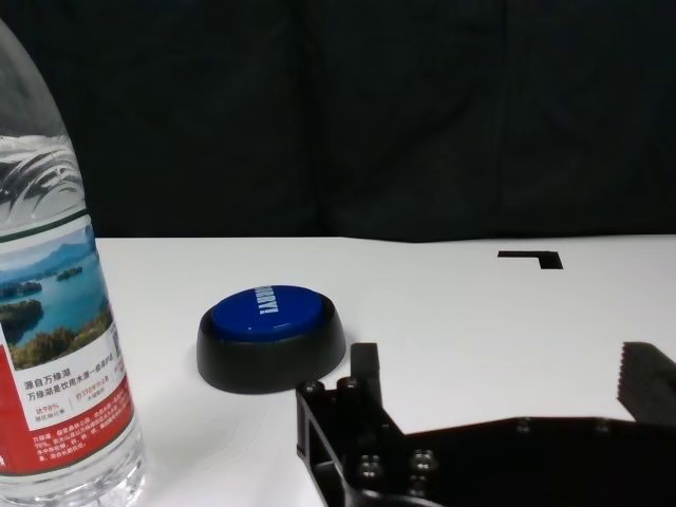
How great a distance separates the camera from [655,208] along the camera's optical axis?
0.529 meters

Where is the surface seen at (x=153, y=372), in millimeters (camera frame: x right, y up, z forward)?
(-114, -65, 378)

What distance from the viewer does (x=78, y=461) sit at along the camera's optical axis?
9.46 inches

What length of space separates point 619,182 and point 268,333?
33.2cm

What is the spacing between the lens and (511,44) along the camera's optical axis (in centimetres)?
49.4

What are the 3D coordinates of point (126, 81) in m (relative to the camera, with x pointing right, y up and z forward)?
(-0.195, 0.159, 0.567)

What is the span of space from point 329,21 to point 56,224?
36.8 cm

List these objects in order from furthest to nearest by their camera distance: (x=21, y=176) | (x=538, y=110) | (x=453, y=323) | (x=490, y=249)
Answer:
(x=490, y=249), (x=538, y=110), (x=453, y=323), (x=21, y=176)

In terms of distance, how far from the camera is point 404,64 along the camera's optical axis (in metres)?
0.518

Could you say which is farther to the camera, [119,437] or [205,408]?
[205,408]

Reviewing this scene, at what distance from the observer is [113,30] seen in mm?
546

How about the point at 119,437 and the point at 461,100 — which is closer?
the point at 119,437

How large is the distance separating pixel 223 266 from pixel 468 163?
0.737ft

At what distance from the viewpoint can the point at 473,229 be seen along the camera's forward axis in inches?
21.84

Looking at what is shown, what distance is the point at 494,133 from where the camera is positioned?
519 mm

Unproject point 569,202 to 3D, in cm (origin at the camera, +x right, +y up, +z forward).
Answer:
(18.4, 5.0, 53.2)

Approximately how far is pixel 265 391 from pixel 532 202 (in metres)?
0.301

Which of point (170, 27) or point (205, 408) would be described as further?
point (170, 27)

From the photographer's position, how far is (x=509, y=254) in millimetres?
524

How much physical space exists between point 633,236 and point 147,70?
1.444 ft

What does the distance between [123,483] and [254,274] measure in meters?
0.276

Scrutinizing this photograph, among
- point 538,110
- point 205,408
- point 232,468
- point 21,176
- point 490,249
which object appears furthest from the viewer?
point 490,249

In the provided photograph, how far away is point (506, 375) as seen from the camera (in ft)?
1.135
